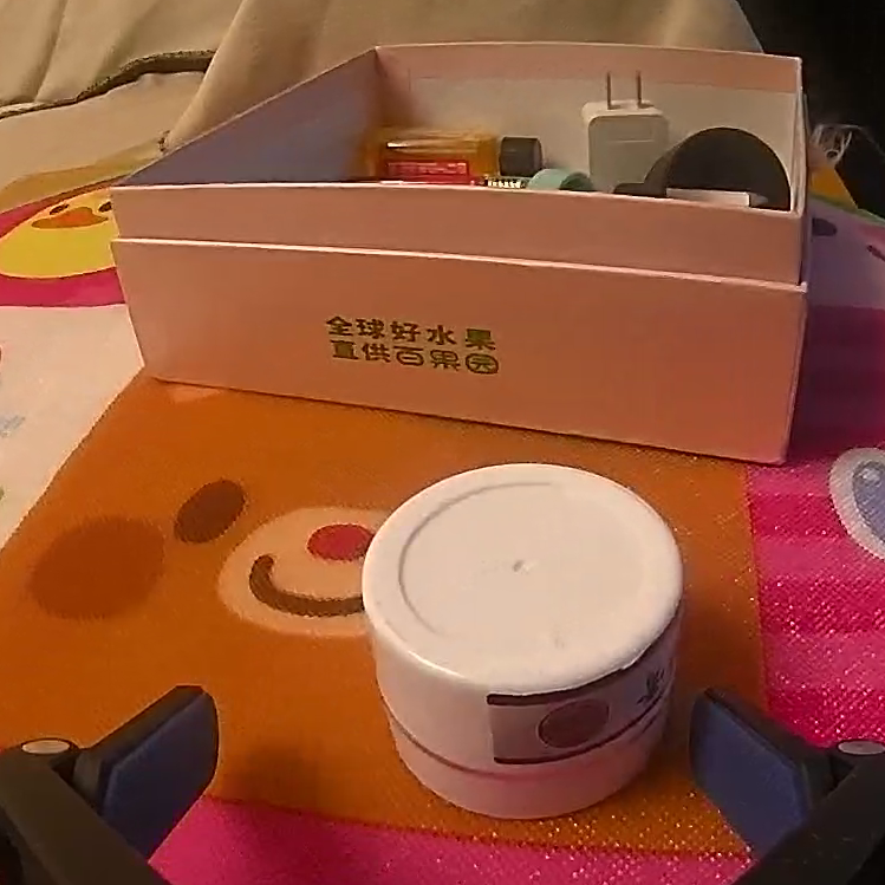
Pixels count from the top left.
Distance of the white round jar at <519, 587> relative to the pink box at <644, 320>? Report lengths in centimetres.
My estimate is 9.3 centimetres.
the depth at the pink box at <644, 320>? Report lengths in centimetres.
The depth is 20.6 centimetres.
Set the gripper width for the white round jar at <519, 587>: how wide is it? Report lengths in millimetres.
roughly 49 millimetres
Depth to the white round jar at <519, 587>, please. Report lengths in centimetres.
Maybe 14.2 centimetres.
